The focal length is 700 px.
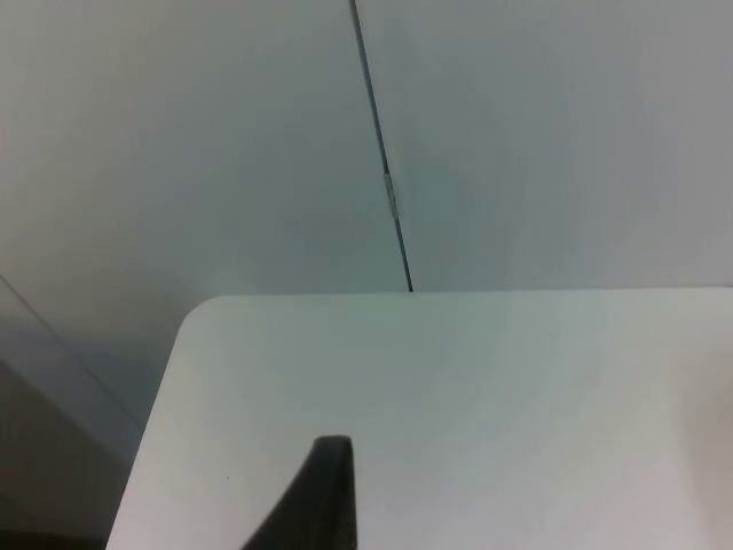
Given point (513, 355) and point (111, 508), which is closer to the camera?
point (513, 355)

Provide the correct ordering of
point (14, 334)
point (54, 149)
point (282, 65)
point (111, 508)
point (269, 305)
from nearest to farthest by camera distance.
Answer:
point (282, 65), point (54, 149), point (269, 305), point (14, 334), point (111, 508)

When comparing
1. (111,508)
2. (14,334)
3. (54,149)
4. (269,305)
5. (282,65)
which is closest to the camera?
(282,65)

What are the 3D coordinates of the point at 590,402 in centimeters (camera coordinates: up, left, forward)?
(-8.7, -16.6, 53.5)

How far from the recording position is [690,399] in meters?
0.523

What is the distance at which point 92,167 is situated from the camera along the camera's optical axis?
1.829 feet

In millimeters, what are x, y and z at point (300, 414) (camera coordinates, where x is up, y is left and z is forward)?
(-103, 57, 571)

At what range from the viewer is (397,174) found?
0.523 m

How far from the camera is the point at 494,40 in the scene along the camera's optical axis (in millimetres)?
427

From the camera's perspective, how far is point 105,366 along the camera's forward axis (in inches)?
31.76

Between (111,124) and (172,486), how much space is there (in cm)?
27.8

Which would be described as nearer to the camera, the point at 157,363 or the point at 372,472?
the point at 372,472

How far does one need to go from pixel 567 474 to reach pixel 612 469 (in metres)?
0.031

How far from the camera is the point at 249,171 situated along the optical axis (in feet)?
1.769

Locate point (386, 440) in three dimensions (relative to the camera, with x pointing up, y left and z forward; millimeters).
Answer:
(-118, -12, 543)

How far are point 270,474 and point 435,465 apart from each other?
0.416 ft

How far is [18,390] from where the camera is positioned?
88.0 cm

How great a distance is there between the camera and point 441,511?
50.1 centimetres

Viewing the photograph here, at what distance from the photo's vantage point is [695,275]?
57.2cm

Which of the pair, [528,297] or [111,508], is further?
[111,508]

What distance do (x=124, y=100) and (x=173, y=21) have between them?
0.082 m

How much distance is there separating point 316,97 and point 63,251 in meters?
0.312

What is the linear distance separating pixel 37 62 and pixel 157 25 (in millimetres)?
99
